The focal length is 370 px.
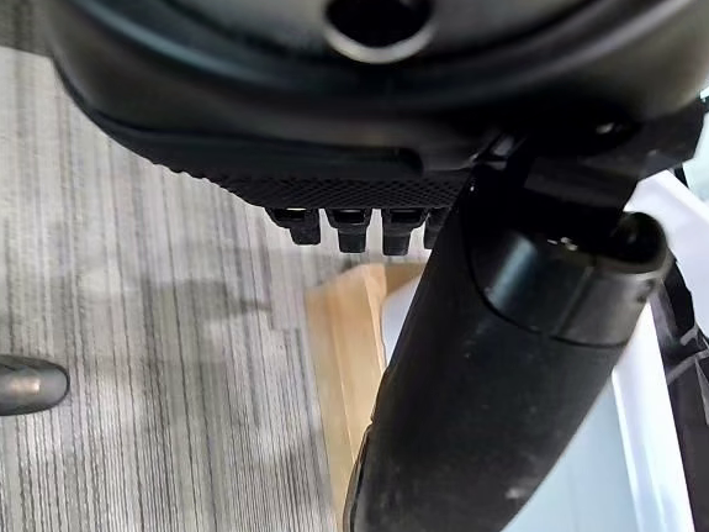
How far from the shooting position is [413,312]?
0.226ft

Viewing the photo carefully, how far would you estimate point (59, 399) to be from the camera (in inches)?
17.83

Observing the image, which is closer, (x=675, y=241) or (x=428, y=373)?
(x=428, y=373)

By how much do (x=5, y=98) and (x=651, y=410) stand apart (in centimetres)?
74.6

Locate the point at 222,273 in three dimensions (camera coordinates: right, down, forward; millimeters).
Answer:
(-195, 12, 569)

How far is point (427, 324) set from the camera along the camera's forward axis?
64 mm

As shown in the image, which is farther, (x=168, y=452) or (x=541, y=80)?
(x=168, y=452)

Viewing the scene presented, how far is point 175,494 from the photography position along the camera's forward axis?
480mm

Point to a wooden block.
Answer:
(348, 379)

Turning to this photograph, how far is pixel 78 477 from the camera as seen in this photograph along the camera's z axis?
444mm

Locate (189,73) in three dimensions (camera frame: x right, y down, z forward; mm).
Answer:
(-21, -25, 51)

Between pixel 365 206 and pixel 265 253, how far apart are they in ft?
1.726

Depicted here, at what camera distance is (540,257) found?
52 mm

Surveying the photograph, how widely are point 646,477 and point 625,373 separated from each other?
0.063 meters

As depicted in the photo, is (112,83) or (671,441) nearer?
(112,83)

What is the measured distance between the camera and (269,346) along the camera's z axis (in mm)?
575

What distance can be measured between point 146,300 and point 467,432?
1.776 ft

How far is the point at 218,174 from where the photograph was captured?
3.07 inches
